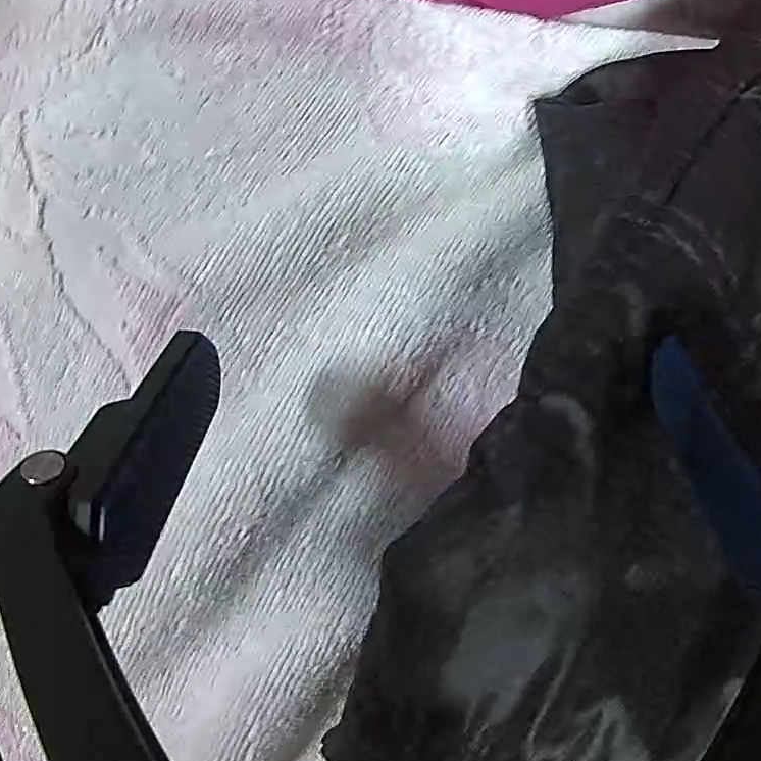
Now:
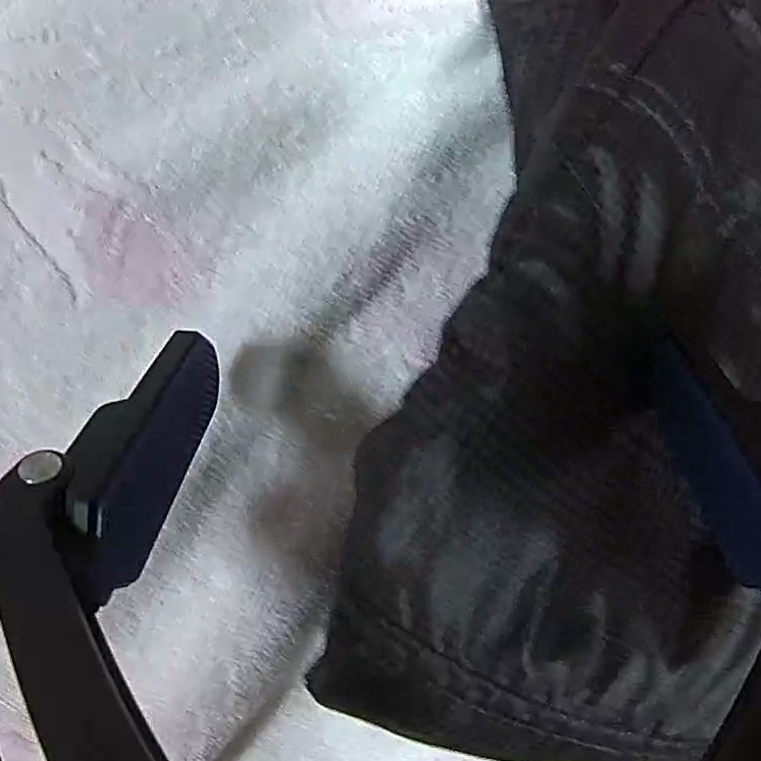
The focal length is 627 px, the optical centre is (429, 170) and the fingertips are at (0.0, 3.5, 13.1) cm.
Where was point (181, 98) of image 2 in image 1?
[233, 200]
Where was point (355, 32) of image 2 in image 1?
[403, 139]
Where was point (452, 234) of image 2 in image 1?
[489, 341]
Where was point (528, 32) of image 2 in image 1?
[570, 143]
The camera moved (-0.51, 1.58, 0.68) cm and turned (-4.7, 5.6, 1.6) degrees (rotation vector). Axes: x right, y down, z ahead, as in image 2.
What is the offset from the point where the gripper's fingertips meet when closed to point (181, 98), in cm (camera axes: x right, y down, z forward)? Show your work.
Match in image 1: (233, 200)
Lens distortion: too large to triangulate
Depth by eye ≈ 15.2 cm
Right of the camera ≈ -6.4 cm
Down from the camera ≈ -1.8 cm
From the fingertips = (right, down, depth) - fingertips = (-6.4, -1.8, 15.2) - (0.0, 3.5, 13.1) = (-6.4, -5.3, 2.1) cm
Between the fingers? no
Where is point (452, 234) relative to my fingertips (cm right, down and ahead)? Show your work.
Match in image 1: (489, 341)
Lens distortion: too large to triangulate
Depth by eye ≈ 16.2 cm
Right of the camera = (x - centre x) × depth / focal length = (452 - 429) × 16.2 / 627 = 0.6 cm
Down from the camera = (y - centre y) × depth / focal length = (234 - 170) × 16.2 / 627 = 1.7 cm
From the fingertips = (right, down, depth) - fingertips = (0.6, 1.7, 16.2) - (0.0, 3.5, 13.1) = (0.6, -1.8, 3.1) cm
Between the fingers? no
